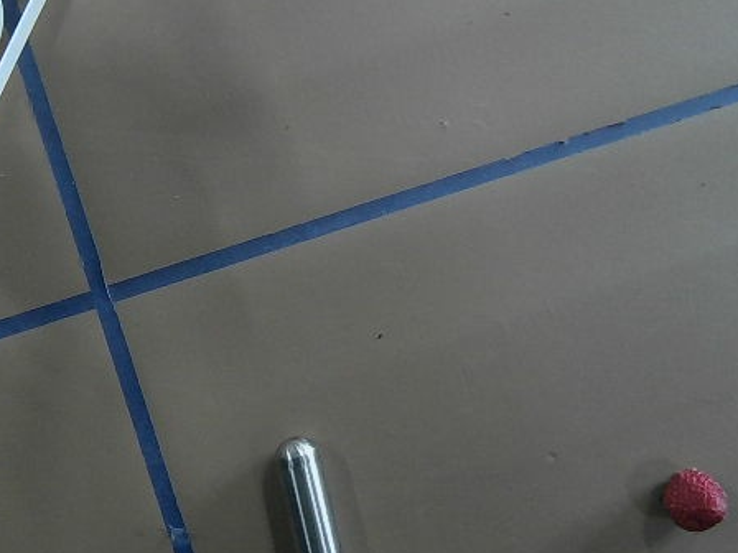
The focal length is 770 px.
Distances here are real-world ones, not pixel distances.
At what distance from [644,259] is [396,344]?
14.5 centimetres

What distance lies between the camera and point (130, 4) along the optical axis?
15.94 inches

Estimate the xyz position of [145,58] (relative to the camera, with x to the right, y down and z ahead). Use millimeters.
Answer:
(-121, -118, 406)

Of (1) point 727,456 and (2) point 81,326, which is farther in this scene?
(1) point 727,456

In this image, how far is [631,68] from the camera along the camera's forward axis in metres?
0.430

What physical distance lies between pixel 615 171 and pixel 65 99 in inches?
11.92

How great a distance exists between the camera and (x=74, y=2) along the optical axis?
40.2 cm

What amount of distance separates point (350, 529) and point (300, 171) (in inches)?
7.67

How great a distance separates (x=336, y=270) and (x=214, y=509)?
0.471 feet

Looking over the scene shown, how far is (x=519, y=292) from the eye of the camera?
0.425 m

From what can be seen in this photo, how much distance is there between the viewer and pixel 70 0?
1.318ft

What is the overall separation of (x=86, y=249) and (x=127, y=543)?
6.25 inches

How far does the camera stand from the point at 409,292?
1.377ft

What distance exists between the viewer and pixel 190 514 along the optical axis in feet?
1.344

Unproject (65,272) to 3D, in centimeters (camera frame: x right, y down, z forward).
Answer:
(-16.3, -0.2, 40.3)

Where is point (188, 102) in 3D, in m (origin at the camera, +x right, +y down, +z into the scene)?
(-0.098, -0.094, 0.408)

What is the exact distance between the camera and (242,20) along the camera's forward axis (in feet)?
1.346

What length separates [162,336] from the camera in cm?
40.8

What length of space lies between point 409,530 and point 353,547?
0.031 m

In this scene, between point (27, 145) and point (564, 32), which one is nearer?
point (27, 145)
